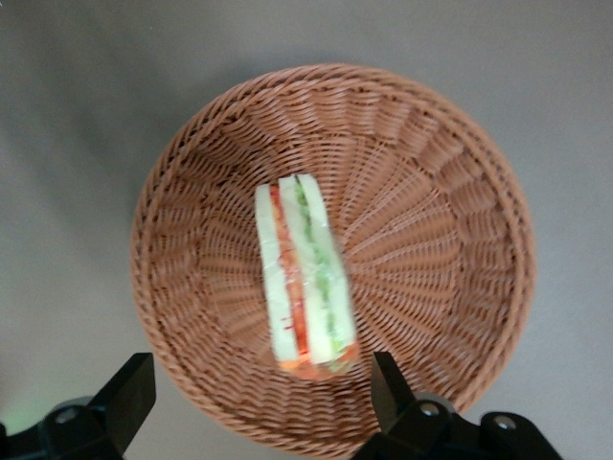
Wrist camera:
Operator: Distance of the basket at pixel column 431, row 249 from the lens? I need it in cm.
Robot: 29.7
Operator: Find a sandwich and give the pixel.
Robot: column 305, row 278
